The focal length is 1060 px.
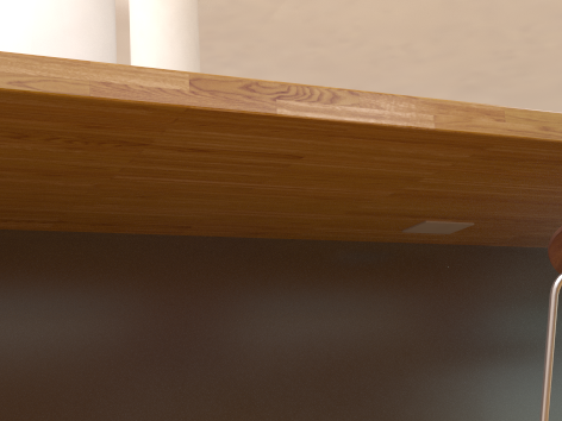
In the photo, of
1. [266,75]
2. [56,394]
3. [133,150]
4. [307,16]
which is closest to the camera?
[133,150]

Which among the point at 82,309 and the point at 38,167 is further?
the point at 82,309

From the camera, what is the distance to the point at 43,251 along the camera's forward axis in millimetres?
1947

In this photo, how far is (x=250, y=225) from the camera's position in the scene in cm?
201

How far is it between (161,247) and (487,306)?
76 cm

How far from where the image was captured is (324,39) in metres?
7.46

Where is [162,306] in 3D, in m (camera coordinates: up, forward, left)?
(-0.18, 2.02, 0.22)

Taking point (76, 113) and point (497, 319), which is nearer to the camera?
point (76, 113)

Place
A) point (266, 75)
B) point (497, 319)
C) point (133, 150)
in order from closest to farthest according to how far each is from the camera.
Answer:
point (133, 150)
point (497, 319)
point (266, 75)

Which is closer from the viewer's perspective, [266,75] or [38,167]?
[38,167]

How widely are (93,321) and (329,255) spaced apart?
51cm

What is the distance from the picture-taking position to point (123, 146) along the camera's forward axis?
4.82 ft

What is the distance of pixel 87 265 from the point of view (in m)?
1.97

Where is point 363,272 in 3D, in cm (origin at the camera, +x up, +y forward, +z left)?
(-13, 222, -17)

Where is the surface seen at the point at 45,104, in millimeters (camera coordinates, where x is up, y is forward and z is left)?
(128, 1282, 281)

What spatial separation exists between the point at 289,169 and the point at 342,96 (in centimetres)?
24

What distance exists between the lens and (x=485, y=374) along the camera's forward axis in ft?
7.50

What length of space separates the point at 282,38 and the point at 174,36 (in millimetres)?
1170

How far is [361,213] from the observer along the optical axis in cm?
197

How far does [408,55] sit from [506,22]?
80 cm

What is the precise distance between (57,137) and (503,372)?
4.17 feet

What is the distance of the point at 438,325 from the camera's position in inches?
89.1

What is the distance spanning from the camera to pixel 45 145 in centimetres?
145
